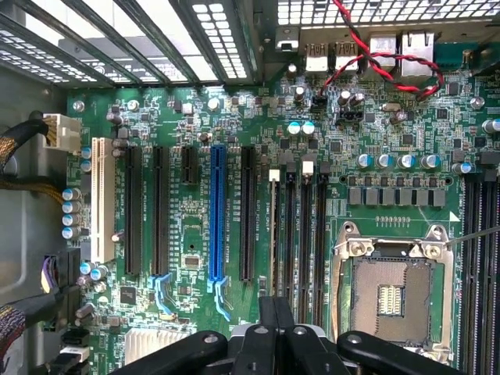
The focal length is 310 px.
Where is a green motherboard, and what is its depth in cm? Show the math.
Location: (302, 187)
Edge pixels: (114, 226), (462, 219)
Size in pixels = sqrt((462 - 114)^2 + (226 - 219)^2) = 348 px
Actual size: about 23.8 cm
Distance = focal length * actual size / size in pixels = 310 * 23.8 / 348 = 21.2 cm
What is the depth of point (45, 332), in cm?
21.9
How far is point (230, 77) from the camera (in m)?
0.200
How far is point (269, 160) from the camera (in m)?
0.210
